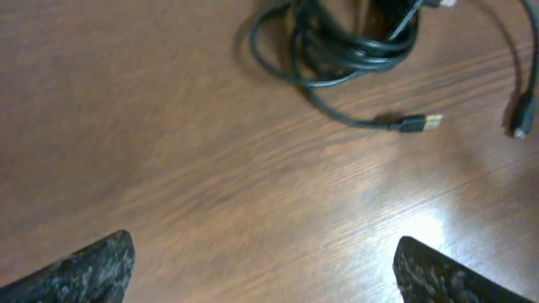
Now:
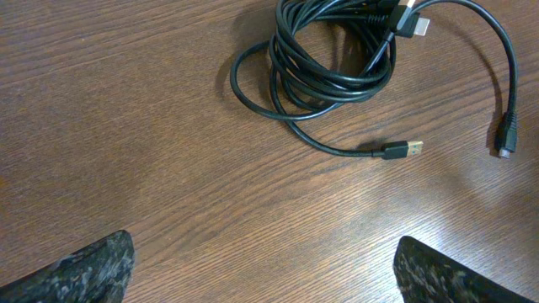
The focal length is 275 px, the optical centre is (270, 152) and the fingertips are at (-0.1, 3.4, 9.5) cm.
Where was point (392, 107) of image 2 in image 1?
[411, 81]
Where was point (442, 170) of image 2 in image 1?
[456, 147]
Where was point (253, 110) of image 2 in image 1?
[272, 75]
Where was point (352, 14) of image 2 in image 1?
out of view
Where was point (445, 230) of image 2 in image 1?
[454, 206]
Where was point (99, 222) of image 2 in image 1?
[110, 181]
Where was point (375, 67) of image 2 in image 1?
[399, 37]
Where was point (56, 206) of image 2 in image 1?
[65, 163]
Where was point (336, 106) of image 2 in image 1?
[357, 74]
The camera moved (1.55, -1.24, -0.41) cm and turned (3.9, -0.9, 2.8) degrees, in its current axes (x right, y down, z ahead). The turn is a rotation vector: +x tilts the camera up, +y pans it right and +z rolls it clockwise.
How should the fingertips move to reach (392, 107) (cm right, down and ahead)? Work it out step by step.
In image 1: (411, 81)
Lens distortion: small
Without the rotation = (411, 81) rotated by (-3.9, 0.9, -2.8) degrees = (411, 93)
Parallax in x = 411 − 392 = 19 px
Pixels from centre = 411 − 270 = 141 px
Depth = (focal length × move right − pixels from centre × move ahead) / parallax = (275 × 1.55 − 141 × (-0.41)) / 19 = (426.25 − (-57.81)) / 19 = 484.06 / 19 = 25.5 cm
Right of the camera ≈ 11.5 cm
Down from the camera ≈ -4.2 cm
From the fingertips = (right, down, depth) − fingertips = (11.5, -4.2, 25.5) − (-0.1, 3.4, 9.5) = (11.6, -7.6, 16.0) cm
Is that point where the fingertips would close? no
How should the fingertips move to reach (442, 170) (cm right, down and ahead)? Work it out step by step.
In image 1: (456, 147)
Lens distortion: small
Without the rotation = (456, 147) rotated by (-3.9, 0.9, -2.8) degrees = (462, 156)
Parallax in x = 462 − 442 = 20 px
Pixels from centre = 462 − 270 = 192 px
Depth = (focal length × move right − pixels from centre × move ahead) / parallax = (275 × 1.55 − 192 × (-0.41)) / 20 = (426.25 − (-78.72)) / 20 = 504.97 / 20 = 25.2 cm
Right of the camera ≈ 16.0 cm
Down from the camera ≈ 1.7 cm
From the fingertips = (right, down, depth) − fingertips = (16.0, 1.7, 25.2) − (-0.1, 3.4, 9.5) = (16.1, -1.7, 15.7) cm
Is that point where the fingertips would close? no
